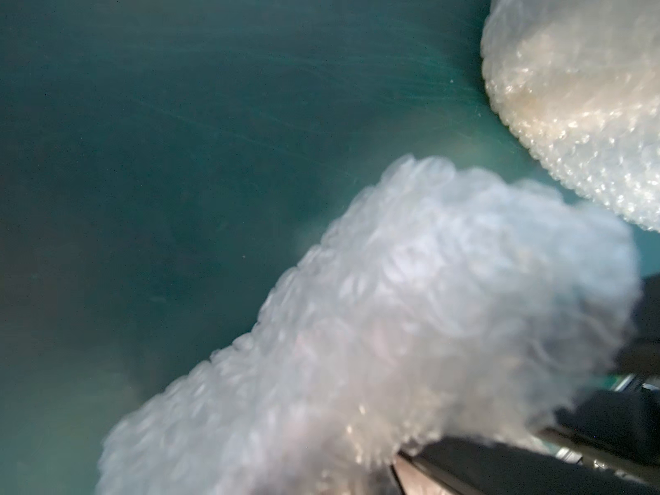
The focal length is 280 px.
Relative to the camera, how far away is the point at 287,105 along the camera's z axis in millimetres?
116

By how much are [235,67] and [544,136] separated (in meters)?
0.148

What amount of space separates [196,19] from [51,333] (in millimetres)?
113

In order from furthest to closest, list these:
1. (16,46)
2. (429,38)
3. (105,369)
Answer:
(429,38) > (105,369) > (16,46)

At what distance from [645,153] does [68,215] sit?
21.6cm

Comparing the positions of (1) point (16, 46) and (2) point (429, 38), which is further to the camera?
(2) point (429, 38)

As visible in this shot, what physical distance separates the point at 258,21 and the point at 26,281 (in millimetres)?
115

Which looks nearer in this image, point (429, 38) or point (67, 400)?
point (67, 400)

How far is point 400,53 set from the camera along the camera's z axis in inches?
5.13

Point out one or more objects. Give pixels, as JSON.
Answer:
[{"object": "bubble wrap", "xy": [401, 343]}]

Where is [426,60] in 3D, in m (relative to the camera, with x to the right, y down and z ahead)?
(0.048, -0.086, 0.136)

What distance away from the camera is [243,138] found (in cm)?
11.2

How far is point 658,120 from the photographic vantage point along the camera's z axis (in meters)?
0.098

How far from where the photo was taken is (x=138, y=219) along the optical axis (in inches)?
4.07

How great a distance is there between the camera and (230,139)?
110mm

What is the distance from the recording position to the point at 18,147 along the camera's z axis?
9.0cm

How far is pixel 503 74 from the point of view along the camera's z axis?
5.25 inches

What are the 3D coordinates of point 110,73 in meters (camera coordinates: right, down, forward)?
(-0.070, -0.053, 0.095)
